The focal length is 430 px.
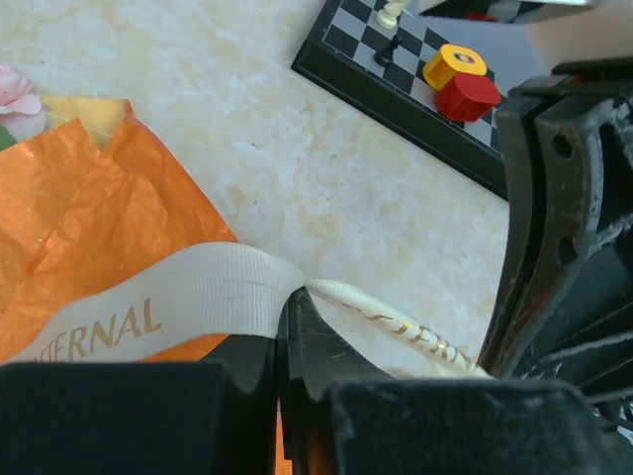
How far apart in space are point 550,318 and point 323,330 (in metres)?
0.092

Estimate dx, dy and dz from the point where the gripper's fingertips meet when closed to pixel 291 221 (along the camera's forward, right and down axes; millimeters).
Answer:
(215, -11, -33)

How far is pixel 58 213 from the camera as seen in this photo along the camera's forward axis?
0.766ft

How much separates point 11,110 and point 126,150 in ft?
0.218

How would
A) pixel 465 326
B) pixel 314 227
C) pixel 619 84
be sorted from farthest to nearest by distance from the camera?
pixel 465 326 → pixel 314 227 → pixel 619 84

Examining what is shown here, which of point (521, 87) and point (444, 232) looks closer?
point (521, 87)

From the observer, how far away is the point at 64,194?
23.8 centimetres

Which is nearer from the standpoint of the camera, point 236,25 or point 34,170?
point 34,170

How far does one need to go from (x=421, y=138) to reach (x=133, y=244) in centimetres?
33.7

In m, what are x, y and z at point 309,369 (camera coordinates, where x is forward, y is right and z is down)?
(0.076, -0.001, 0.024)

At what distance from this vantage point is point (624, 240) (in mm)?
140

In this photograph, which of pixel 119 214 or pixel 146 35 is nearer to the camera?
pixel 119 214

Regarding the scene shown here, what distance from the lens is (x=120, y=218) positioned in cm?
25.7

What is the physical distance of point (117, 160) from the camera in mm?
263

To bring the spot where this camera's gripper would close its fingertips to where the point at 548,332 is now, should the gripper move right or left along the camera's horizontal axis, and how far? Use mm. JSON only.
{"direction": "right", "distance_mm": 91}

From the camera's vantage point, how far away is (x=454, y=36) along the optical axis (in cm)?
65.4

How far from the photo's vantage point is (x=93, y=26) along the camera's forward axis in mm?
357

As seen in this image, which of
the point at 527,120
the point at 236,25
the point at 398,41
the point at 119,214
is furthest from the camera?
the point at 398,41

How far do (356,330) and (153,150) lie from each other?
0.205 metres

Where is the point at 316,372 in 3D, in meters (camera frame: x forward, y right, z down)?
(0.075, 0.000, 0.024)

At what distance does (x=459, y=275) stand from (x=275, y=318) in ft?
1.155

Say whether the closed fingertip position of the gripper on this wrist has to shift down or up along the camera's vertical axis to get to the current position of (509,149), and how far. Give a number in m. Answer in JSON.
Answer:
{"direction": "up", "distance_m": 0.050}

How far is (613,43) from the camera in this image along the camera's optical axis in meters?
0.126

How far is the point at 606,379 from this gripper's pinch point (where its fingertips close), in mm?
119

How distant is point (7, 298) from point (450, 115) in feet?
1.401

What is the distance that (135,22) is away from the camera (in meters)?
0.381

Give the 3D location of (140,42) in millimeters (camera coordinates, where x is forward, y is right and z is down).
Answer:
(373, -159, -176)
